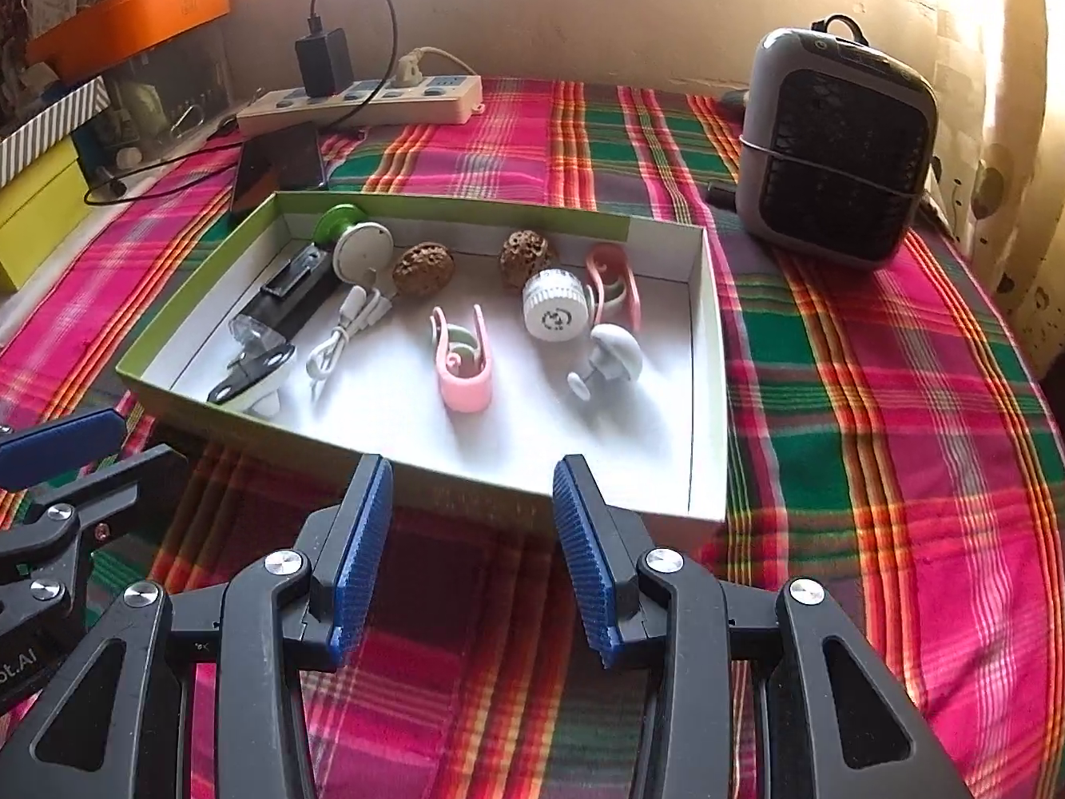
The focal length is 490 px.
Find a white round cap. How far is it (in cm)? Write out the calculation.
Position in the image: (554, 303)
Edge pixels: (549, 269), (561, 342)
Span in pixels = sqrt((561 - 549)**2 + (342 - 269)**2) = 74 px
True span ~ 3.2 cm
Distance = focal length * true span / span in pixels = 490 * 3.2 / 74 = 21.2 cm
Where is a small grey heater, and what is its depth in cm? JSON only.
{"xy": [835, 148], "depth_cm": 19.1}
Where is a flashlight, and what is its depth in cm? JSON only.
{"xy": [280, 308], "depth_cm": 21.7}
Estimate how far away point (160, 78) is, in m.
0.437
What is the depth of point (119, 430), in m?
0.144
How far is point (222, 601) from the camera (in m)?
0.068
